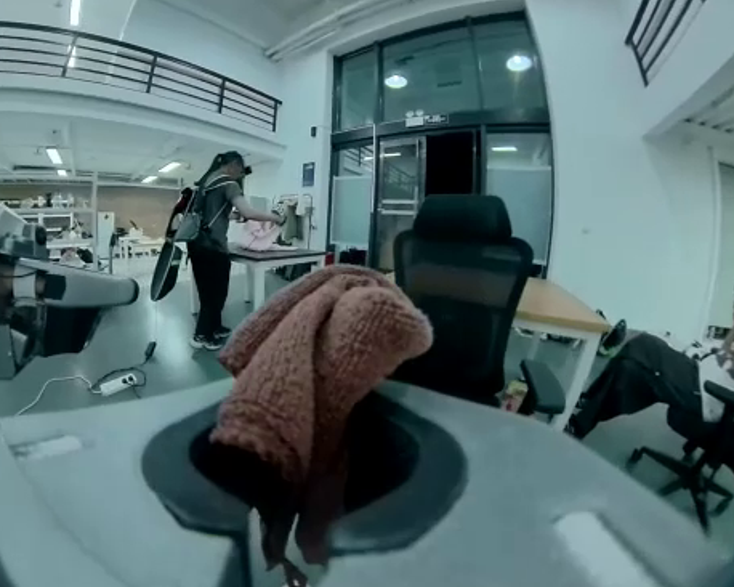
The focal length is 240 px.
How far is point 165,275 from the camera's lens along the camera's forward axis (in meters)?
1.174

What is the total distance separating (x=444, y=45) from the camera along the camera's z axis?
267.7cm

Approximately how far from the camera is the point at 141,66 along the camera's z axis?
1.522 m

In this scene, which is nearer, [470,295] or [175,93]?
[470,295]

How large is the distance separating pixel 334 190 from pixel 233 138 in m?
1.980

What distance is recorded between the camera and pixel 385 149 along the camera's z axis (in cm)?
349.3

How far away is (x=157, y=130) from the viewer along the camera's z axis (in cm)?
206.7

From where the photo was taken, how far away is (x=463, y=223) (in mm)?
841

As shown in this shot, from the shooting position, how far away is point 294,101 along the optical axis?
11.931 ft

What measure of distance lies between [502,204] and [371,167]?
335.4 cm

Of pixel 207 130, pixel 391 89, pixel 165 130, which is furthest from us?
pixel 391 89

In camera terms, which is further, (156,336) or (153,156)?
(153,156)

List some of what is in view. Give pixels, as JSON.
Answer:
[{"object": "reddish-brown cloth", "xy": [319, 336]}]

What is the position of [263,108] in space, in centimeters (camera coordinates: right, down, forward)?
(-185.6, -355.2, 353.6)

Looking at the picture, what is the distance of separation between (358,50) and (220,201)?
432.6 cm

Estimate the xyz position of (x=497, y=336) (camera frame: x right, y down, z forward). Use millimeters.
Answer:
(444, 150, 820)

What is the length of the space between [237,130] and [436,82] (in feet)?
10.781

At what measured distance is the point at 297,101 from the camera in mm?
3613
